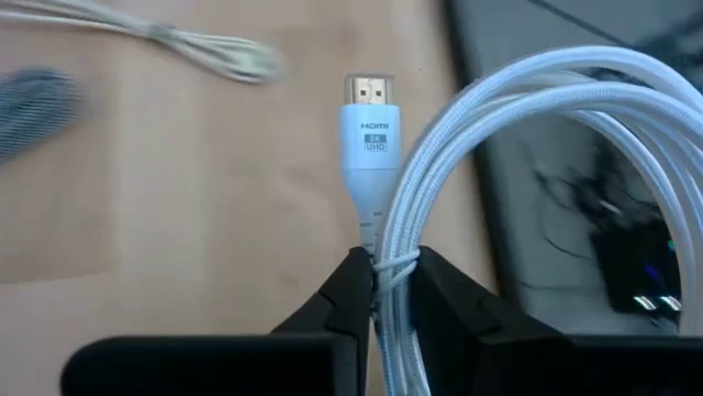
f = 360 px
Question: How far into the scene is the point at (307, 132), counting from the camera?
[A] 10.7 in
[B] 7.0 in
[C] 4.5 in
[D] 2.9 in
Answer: [A]

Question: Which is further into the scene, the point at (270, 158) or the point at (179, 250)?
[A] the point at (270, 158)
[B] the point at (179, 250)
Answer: [A]

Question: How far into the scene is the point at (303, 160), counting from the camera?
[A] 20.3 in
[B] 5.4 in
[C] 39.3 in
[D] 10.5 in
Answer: [D]

